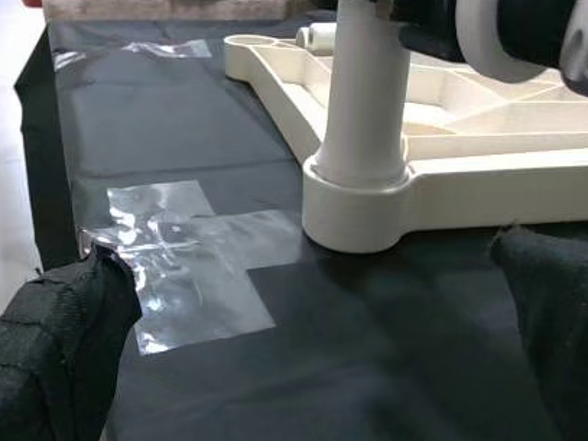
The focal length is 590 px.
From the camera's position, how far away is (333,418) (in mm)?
187

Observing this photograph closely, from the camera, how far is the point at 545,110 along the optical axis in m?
0.393

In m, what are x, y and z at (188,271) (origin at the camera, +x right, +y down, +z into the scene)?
(-0.047, 0.022, 0.256)

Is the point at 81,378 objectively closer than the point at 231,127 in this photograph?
Yes

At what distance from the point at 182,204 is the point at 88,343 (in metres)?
0.235

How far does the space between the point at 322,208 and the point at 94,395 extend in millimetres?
199

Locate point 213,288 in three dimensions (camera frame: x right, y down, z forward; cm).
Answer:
(-3.4, 2.8, 24.6)

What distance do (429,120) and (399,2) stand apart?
0.773 ft

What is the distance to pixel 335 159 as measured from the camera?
26.9 cm

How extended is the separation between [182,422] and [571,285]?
0.135 meters

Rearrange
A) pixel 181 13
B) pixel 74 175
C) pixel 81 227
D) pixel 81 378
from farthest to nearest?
pixel 181 13, pixel 74 175, pixel 81 227, pixel 81 378

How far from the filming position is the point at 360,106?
0.835 feet

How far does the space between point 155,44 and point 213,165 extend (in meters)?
0.353

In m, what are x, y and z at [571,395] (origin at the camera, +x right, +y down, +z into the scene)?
(0.038, 0.024, 0.082)

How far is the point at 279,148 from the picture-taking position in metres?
0.389

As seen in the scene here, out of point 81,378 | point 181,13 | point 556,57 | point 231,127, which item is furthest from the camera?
point 181,13

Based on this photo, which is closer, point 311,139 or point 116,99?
point 311,139

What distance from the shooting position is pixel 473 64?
21.2 cm

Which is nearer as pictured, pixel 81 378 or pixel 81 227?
pixel 81 378

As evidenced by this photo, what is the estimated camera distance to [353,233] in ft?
0.888

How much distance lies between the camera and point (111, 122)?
1.380ft

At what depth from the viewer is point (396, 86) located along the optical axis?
252 millimetres

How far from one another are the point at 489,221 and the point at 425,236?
35mm
